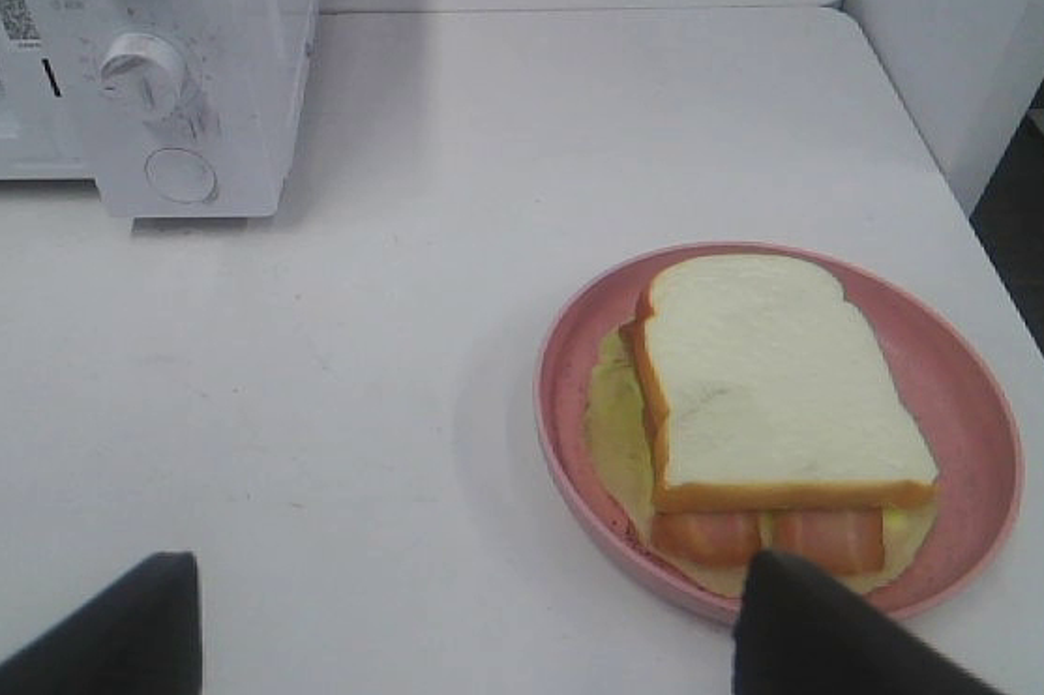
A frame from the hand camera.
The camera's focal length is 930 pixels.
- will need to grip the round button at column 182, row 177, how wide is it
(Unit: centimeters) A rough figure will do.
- I'd estimate 4 centimeters.
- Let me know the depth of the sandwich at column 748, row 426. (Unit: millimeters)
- 381 millimeters, roughly.
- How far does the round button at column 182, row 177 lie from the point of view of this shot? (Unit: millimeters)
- The camera is 497 millimeters from the round button at column 182, row 177.
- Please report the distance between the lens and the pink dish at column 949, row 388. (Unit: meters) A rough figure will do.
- About 0.43 meters from the camera.
